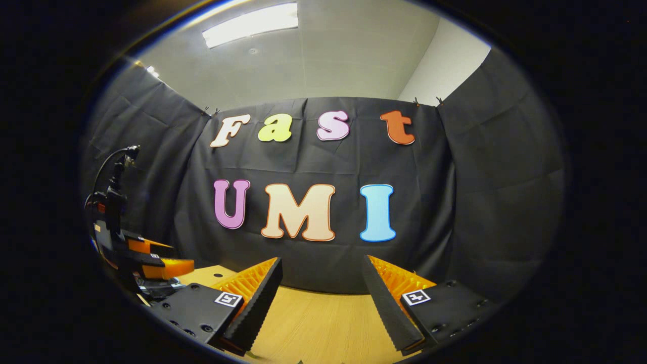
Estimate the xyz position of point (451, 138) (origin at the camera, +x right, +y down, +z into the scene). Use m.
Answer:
(0.833, -0.353, 0.760)

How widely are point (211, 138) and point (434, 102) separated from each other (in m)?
2.027

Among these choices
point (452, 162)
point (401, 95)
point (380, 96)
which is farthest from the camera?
point (380, 96)

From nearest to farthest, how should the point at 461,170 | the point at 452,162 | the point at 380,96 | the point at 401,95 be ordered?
the point at 461,170 → the point at 452,162 → the point at 401,95 → the point at 380,96

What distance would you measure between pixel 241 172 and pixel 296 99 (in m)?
0.713

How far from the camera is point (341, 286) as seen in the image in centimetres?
63.4

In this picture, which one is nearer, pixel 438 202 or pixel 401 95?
pixel 438 202

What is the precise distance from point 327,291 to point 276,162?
32.40 inches

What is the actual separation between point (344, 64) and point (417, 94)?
109.5 centimetres

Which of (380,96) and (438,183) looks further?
(380,96)

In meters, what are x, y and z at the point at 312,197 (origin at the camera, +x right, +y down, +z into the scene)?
(-0.053, 0.059, 0.769)

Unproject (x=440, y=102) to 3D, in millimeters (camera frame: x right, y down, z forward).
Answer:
(904, -738, 841)

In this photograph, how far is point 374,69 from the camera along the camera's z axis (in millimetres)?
1612

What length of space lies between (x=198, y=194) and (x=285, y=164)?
66.5 cm

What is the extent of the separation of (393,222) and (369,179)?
266 mm

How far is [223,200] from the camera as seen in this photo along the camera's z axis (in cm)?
80.1

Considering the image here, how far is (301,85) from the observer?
6.811 feet

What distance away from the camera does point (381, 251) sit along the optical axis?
0.657m

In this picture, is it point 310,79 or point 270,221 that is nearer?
point 270,221

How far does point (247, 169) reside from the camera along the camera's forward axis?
2.787ft

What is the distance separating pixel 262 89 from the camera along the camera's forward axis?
213.5 centimetres

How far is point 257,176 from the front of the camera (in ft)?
2.719

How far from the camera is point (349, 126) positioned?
88.1cm
